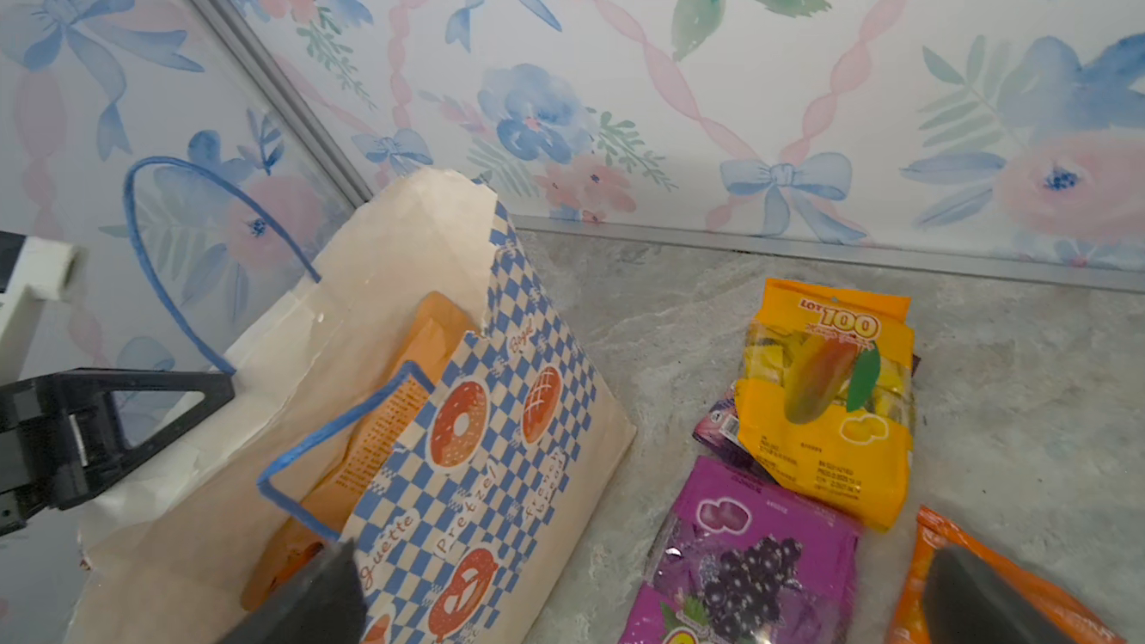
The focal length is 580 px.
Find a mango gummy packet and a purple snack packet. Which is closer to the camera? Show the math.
Mango gummy packet: at (823, 389), depth ≈ 46.5 cm
Purple snack packet: at (737, 625), depth ≈ 39.7 cm
Depths: 39.7 < 46.5
Answer: purple snack packet
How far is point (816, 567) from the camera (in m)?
0.40
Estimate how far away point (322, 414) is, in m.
0.43
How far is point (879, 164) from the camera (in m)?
0.58
